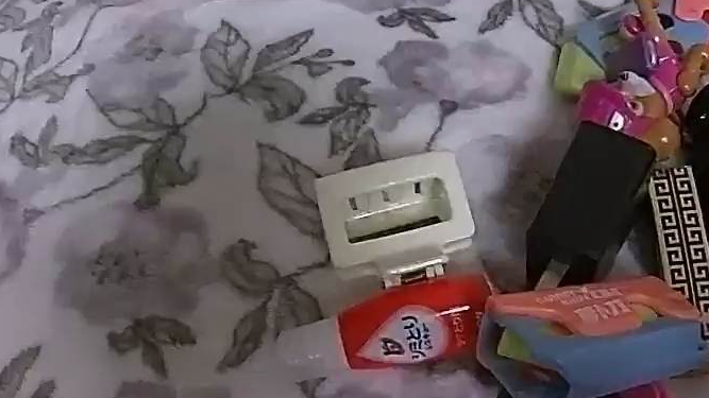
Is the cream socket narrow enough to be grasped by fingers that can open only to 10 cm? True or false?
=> true
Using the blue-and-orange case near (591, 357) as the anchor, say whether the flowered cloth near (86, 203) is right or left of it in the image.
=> left
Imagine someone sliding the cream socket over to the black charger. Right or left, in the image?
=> right
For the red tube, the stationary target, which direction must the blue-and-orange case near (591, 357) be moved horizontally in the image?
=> left
